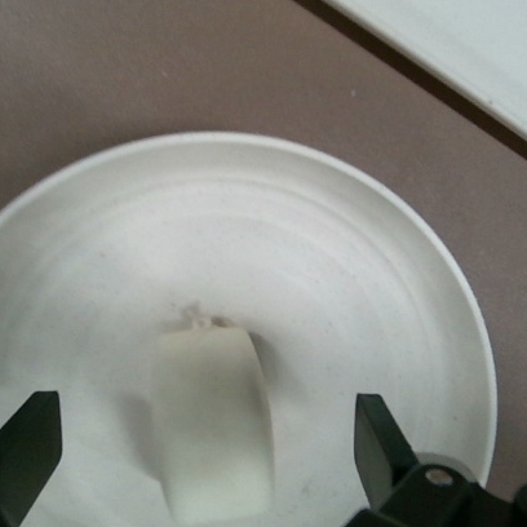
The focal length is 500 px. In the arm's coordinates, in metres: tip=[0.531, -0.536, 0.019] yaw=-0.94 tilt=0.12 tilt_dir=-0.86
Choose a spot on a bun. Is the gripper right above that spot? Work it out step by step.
Bun: at (208, 416)
Spot straight below the gripper: (207, 423)
Error right in the image ~ 0.001 m
Error up in the image ~ 0.006 m
Image right, in the arm's axes = (cos(yaw), sin(yaw)) = (cos(-0.94), sin(-0.94)) = (0.590, -0.808)
Image up, in the arm's axes = (-sin(yaw), cos(yaw)) = (0.808, 0.590)
Move = error right * image right + error up * image up = 0.001 * (0.590, -0.808) + 0.006 * (0.808, 0.590) = (0.005, 0.003) m
Goal = tip + move = (0.531, -0.536) + (0.005, 0.003) = (0.536, -0.533) m
Distance to move = sqrt(0.005**2 + 0.003**2) = 0.006 m
Lined up (within 0.02 m)? 0.006 < 0.02, so yes
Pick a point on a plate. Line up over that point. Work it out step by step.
Plate: at (53, 256)
Spot straight below the gripper: (207, 423)
Error right in the image ~ -0.049 m
Error up in the image ~ 0.055 m
Image right, in the arm's axes = (cos(yaw), sin(yaw)) = (cos(-0.94), sin(-0.94)) = (0.590, -0.808)
Image up, in the arm's axes = (-sin(yaw), cos(yaw)) = (0.808, 0.590)
Move = error right * image right + error up * image up = -0.049 * (0.590, -0.808) + 0.055 * (0.808, 0.590) = (0.016, 0.072) m
Goal = tip + move = (0.531, -0.536) + (0.016, 0.072) = (0.547, -0.464) m
Distance to move = sqrt(0.016**2 + 0.072**2) = 0.074 m
Lined up before moving (within 0.02 m)? 0.074 >= 0.02, so no
